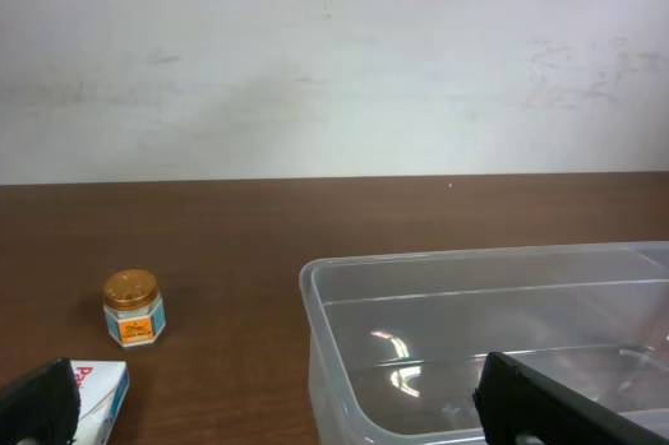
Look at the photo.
In image coordinates, is the container seen at (575, 306) located right or left of the small jar seen at (134, 307)?
=> right
The small jar seen at (134, 307) wider than 2 cm? Answer yes or no.
=> yes
